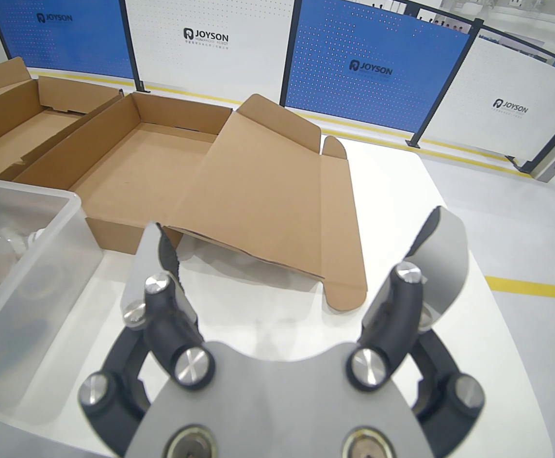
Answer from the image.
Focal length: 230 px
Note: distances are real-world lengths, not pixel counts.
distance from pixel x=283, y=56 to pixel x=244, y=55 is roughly 0.36 m
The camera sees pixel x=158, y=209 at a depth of 0.36 m.
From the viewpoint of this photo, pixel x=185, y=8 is 1.75 m away.
